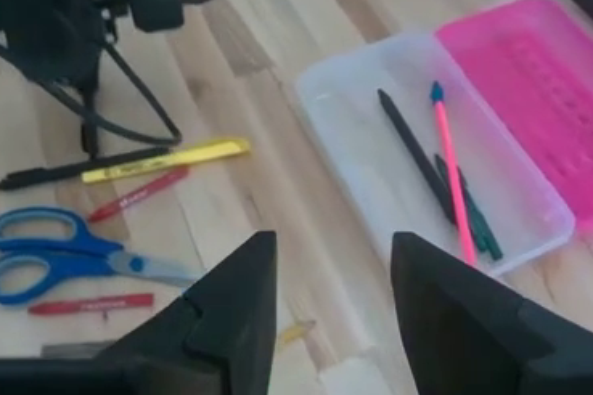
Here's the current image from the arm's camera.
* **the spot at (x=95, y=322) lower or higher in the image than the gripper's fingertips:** Lower
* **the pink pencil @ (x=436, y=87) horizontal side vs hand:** Right
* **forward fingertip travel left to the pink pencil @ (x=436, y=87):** 0.361m
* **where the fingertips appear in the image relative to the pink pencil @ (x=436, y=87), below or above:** Below
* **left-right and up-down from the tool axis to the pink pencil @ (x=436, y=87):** 0.122m to the right and 0.045m down
